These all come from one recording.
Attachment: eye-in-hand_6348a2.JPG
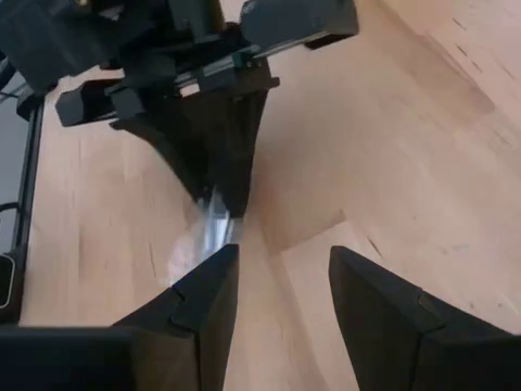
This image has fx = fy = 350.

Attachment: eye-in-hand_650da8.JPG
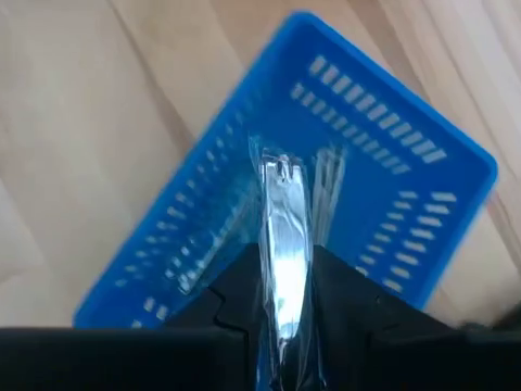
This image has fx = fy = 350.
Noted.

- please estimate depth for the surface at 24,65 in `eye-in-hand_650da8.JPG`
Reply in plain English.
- Its depth is about 17.9 cm.
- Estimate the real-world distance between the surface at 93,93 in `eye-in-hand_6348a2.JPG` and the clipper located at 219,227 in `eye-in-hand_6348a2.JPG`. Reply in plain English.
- 10.5 cm or so.
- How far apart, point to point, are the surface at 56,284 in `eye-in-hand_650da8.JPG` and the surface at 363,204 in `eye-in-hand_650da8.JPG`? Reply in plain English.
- 16.8 cm
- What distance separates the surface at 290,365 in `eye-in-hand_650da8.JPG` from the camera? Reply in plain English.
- Maybe 8.2 cm.
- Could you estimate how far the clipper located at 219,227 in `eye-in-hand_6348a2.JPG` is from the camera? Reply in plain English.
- I'd say 21.3 cm.
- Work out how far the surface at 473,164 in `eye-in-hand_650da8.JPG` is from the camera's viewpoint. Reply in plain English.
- About 15.5 cm from the camera.
